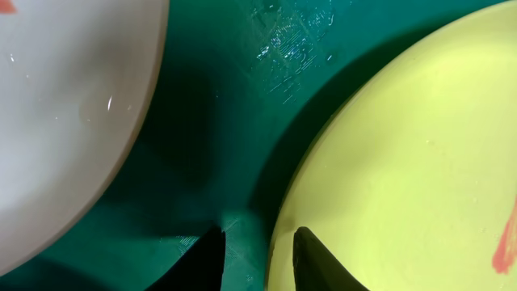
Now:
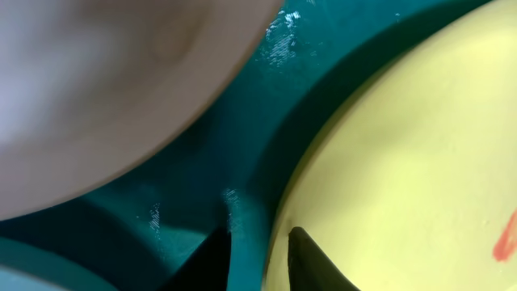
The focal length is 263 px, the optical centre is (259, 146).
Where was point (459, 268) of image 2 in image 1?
[446, 278]
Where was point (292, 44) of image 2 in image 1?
moved
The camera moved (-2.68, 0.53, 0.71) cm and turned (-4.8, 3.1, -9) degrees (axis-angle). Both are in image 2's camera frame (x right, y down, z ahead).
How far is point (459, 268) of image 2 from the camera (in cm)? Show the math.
Match in image 1: (446, 278)
Lens distortion: small
Without the rotation = (446, 278) rotated by (4.8, -3.1, 9) degrees = (399, 272)
Parallax in x = 399 - 459 = -60 px
Pixels from centre = 399 - 259 = 140 px
Depth = (focal length × move right - pixels from centre × move ahead) / parallax = (263 × (-2.68) - 140 × 0.71) / (-60) = (-704.84 - 99.4) / (-60) = -804.24 / (-60) = 13.4 cm
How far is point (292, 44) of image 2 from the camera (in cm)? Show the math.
Match in image 1: it moved, so can't triangulate
Depth by eye ≈ 8.0 cm
